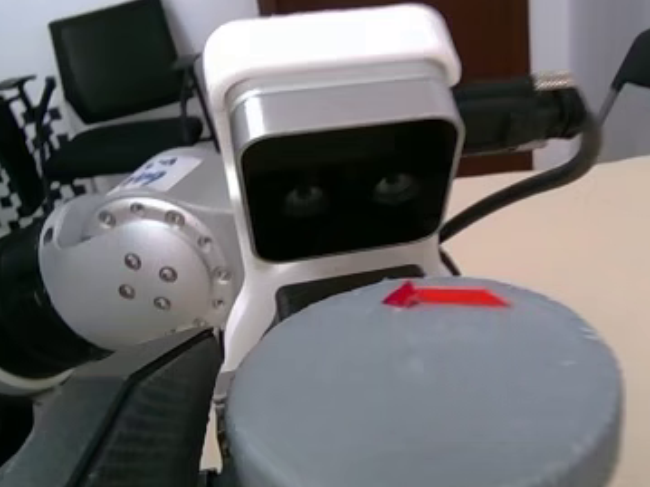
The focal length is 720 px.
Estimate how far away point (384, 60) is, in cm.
12.8
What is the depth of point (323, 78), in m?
0.126
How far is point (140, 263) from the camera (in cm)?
22.4
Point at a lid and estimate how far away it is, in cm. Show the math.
Location: (420, 426)
Opposite edges: (229, 424), (618, 424)
Span in pixels = 618 - 229 = 389 px
Actual span ~ 4.2 cm
Depth = focal length * actual span / span in pixels = 720 * 4.2 / 389 = 7.8 cm
